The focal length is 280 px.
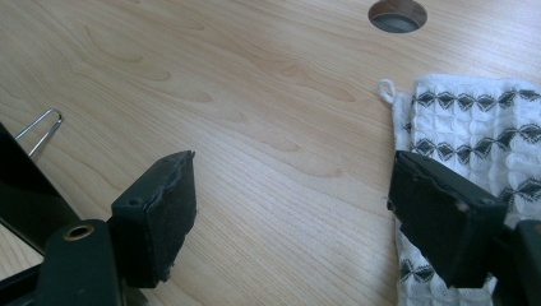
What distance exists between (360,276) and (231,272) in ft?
0.23

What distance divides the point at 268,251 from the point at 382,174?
8.6 cm

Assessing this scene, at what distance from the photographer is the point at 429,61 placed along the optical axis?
21.3cm

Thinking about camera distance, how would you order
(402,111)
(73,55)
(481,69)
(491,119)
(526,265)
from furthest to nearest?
(73,55), (481,69), (402,111), (491,119), (526,265)

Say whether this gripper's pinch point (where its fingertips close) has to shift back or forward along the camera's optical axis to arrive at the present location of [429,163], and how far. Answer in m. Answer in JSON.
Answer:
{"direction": "back", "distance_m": 0.028}

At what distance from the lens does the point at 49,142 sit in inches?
8.74

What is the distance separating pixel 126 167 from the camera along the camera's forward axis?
201mm

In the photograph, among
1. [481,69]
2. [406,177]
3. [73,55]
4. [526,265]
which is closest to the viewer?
[526,265]

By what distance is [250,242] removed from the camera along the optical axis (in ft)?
0.54

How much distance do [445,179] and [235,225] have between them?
12.4 centimetres

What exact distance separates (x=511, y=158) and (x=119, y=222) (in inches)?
6.33

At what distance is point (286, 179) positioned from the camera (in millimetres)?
181

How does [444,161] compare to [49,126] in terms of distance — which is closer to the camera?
[444,161]

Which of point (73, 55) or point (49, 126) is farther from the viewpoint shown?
point (73, 55)

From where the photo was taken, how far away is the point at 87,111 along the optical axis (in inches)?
9.18

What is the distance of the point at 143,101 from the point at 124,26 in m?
0.11

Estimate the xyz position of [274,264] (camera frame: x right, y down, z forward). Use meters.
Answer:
(0.004, 0.063, 0.157)

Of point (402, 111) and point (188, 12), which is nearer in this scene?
point (402, 111)

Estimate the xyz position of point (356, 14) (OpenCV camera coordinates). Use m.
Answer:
(0.080, -0.127, 0.250)

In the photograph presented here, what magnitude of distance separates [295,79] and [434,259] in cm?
17.2

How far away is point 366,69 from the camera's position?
0.713 feet

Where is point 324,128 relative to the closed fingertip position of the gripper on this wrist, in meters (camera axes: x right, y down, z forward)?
(0.031, -0.027, 0.084)

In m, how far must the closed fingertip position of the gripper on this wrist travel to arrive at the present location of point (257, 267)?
0.07

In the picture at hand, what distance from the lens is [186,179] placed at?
0.09 metres

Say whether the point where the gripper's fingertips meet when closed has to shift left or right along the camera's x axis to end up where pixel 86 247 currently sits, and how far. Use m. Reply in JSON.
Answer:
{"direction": "left", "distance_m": 0.048}

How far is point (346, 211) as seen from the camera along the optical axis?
0.546ft

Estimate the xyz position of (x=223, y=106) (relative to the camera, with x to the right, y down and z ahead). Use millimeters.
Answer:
(-35, -37, 217)
